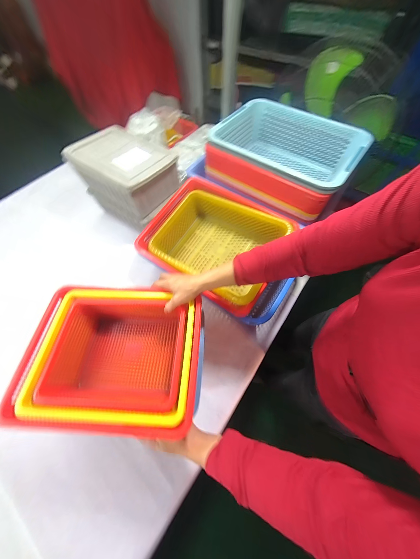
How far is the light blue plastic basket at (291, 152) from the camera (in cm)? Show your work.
Opposite edges: (223, 119), (355, 167)
Physical span ≈ 44.9 cm
Span in pixels = sqrt((355 - 223)^2 + (167 - 119)^2) = 140 px
Focal length ≈ 180 px
Depth = focal length * physical span / span in pixels = 180 * 44.9 / 140 = 57.7 cm
